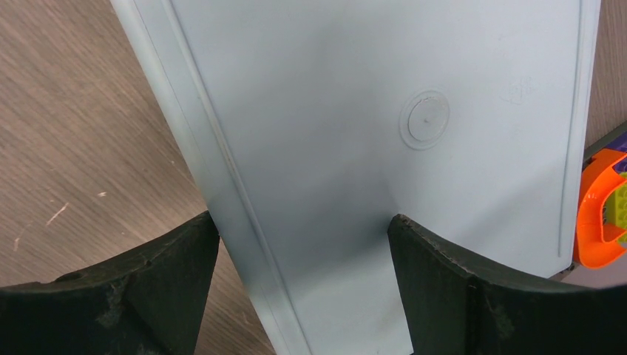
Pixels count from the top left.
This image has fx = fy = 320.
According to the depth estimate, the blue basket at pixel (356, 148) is 12.9 centimetres from the camera.
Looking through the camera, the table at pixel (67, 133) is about 16.2 centimetres away.
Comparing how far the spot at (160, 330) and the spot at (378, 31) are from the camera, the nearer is the spot at (160, 330).
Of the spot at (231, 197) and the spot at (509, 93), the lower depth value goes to the spot at (231, 197).
